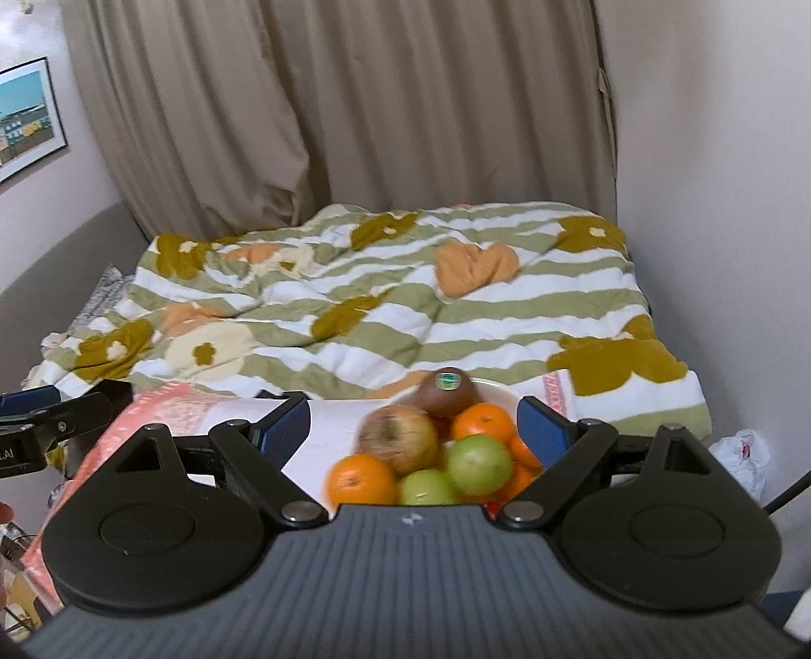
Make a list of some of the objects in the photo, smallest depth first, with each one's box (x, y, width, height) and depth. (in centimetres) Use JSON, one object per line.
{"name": "orange fruit", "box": [325, 454, 72, 53], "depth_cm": 27.2}
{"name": "green apple", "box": [447, 434, 66, 62], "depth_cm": 27.2}
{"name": "green apple", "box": [398, 469, 60, 36], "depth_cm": 28.5}
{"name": "orange fruit", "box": [490, 463, 46, 40], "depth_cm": 29.5}
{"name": "orange fruit", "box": [451, 403, 66, 41], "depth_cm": 33.1}
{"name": "brown avocado", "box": [415, 367, 63, 51], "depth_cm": 34.7}
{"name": "white bowl", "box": [387, 378, 133, 44], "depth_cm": 37.6}
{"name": "striped floral blanket", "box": [28, 202, 682, 234], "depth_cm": 92.0}
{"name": "beige curtain", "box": [62, 0, 251, 239], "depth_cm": 117.6}
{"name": "beige curtain", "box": [260, 0, 355, 219], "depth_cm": 119.7}
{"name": "gray patterned pillow", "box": [67, 265, 67, 69], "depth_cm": 123.8}

